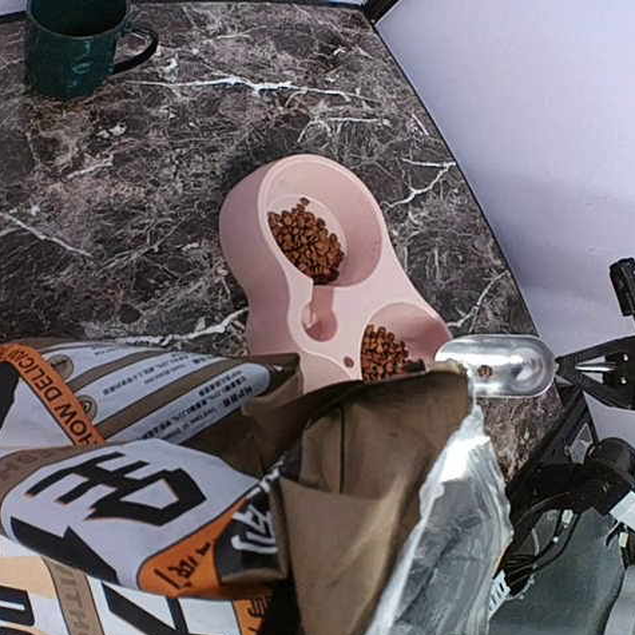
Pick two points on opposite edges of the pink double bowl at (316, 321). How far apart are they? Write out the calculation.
True size ≈ 18.0 cm
Edges: (255, 172), (359, 358)
Size in pixels = √((359 - 255)² + (358 - 172)²) = 213 px
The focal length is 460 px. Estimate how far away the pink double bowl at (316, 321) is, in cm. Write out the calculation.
Depth = focal length × true size / size in pixels = 460 × 18.0 / 213 = 38.9 cm
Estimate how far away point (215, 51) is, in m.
0.444
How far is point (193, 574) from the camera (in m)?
0.081
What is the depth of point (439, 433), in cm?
9.4
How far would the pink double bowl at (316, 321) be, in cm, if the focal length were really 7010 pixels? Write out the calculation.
Depth = focal length × true size / size in pixels = 7010 × 18.0 / 213 = 592.4 cm
